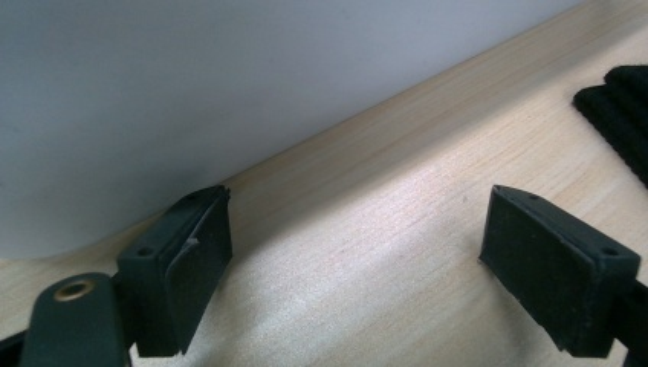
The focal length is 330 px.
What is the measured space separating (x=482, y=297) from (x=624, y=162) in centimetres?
7.7

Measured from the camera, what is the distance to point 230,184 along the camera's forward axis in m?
0.113

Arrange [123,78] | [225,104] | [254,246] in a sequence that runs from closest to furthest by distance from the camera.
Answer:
[123,78], [225,104], [254,246]

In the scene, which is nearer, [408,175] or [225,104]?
[225,104]

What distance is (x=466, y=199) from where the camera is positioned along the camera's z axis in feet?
0.365

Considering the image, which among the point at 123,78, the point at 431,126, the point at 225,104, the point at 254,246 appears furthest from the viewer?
the point at 431,126

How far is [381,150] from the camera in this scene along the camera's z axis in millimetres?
121

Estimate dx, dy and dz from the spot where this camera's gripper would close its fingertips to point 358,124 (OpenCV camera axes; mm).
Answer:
(3, -30, 13)

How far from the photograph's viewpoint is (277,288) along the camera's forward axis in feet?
0.319

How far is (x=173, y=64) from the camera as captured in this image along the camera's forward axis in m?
0.066

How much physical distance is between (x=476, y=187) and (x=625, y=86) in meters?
0.069

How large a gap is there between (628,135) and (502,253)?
0.081 metres

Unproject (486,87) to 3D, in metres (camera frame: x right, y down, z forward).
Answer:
(0.067, -0.039, 0.136)

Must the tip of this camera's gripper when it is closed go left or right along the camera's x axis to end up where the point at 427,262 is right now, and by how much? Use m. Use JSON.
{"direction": "right", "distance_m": 0.022}

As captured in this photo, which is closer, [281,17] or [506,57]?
[281,17]

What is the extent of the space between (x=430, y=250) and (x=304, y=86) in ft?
0.204

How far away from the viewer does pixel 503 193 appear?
0.270 feet

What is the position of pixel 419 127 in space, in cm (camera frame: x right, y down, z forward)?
(3.6, -2.1, 12.6)

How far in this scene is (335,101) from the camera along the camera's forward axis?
0.361 ft

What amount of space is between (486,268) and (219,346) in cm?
8.0

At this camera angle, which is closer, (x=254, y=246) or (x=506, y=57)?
(x=254, y=246)

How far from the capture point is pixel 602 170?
11.7cm

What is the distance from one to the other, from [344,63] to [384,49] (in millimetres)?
15

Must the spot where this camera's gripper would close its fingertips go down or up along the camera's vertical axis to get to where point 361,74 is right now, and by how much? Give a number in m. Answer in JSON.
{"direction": "up", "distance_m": 0.042}

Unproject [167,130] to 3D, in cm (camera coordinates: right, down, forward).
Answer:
(-3.8, -1.3, 7.9)

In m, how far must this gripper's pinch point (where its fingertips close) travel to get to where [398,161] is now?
0.023

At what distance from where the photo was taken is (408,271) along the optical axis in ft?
0.326
